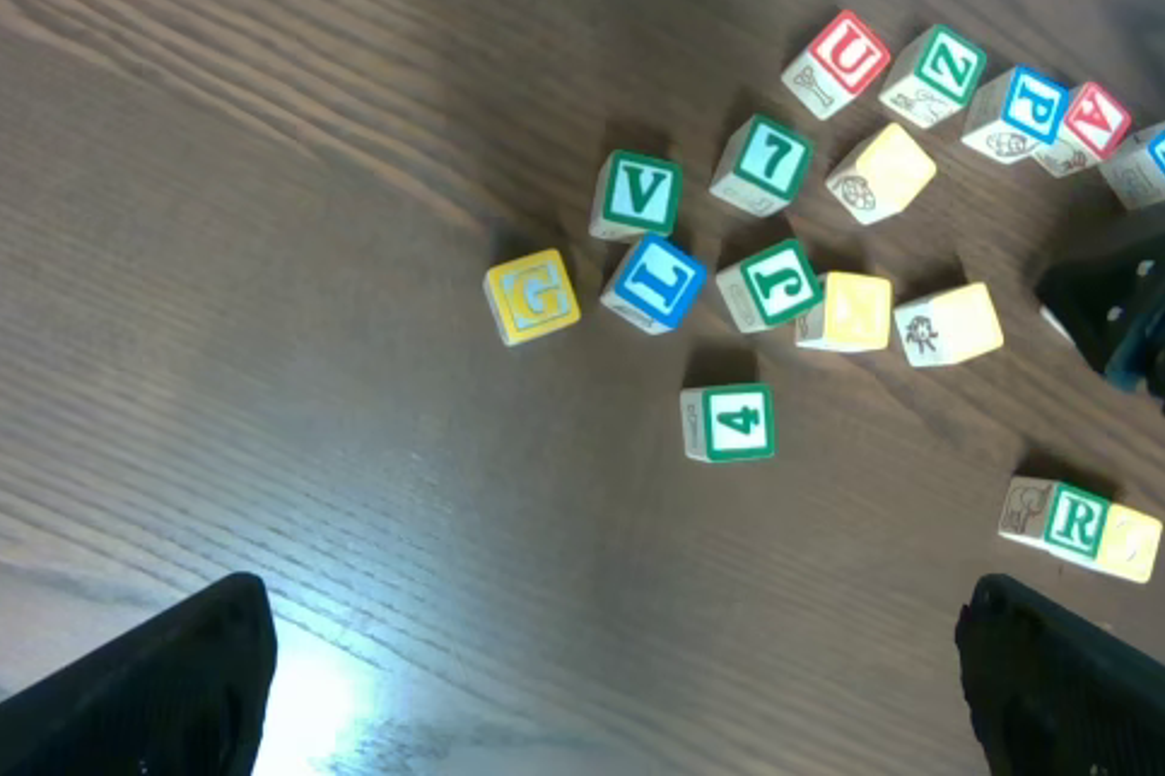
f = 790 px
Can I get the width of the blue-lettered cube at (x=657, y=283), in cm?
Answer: 3.3 cm or so.
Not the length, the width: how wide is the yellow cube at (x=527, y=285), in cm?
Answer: About 3.2 cm.
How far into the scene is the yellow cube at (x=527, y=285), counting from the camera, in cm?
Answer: The yellow cube at (x=527, y=285) sits about 30.7 cm away.
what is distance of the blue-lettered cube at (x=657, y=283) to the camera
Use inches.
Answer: Approximately 12.5 in.
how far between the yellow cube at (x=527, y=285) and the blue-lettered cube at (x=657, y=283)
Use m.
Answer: Around 0.053 m, point to point.
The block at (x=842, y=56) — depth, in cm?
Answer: The block at (x=842, y=56) sits about 34.4 cm away.
